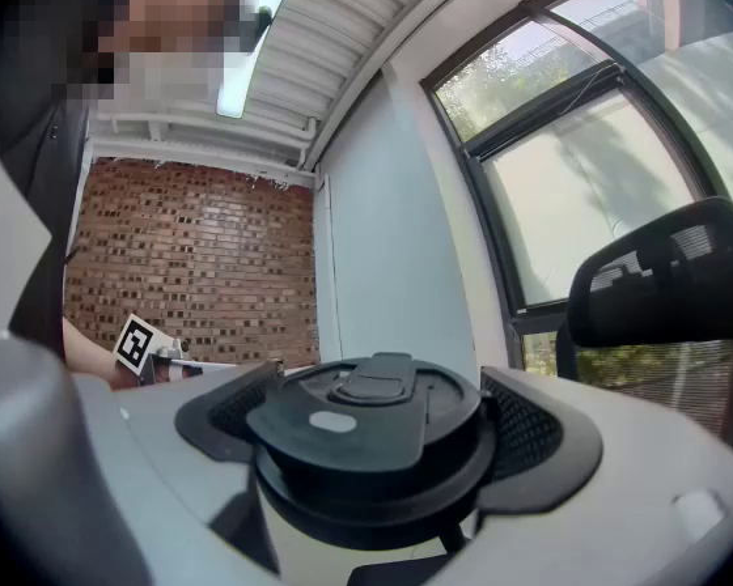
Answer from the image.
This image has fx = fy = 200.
**depth from camera for the spot at pixel (329, 254)
A: 1.47 m
B: 2.27 m
C: 0.62 m
D: 0.96 m**
A

**From where this photo was taken, how far away is the spot at pixel (338, 245)?
A: 2.52 m
B: 8.25 m
C: 4.56 m
D: 1.39 m**
D

**does the camera sit more than 0.5 m from the spot at pixel (397, 266)
A: No
B: Yes**
B

**Estimate the distance between the camera and the spot at pixel (309, 182).
A: 2.96 m
B: 1.92 m**
B

**I'm wondering how far the spot at pixel (433, 103) is from the spot at pixel (338, 245).
A: 1.15 m
B: 0.65 m**
A

